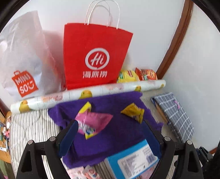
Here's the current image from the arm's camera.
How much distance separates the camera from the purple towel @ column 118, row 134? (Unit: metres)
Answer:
0.263 m
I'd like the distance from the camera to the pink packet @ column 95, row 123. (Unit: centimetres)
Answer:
22.9 cm
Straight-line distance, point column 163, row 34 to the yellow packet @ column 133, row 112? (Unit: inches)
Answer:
21.4 in
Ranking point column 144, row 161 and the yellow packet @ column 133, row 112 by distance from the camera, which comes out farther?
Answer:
The yellow packet @ column 133, row 112
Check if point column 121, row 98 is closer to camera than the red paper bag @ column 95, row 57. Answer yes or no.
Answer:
No
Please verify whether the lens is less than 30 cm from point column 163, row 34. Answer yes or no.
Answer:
No
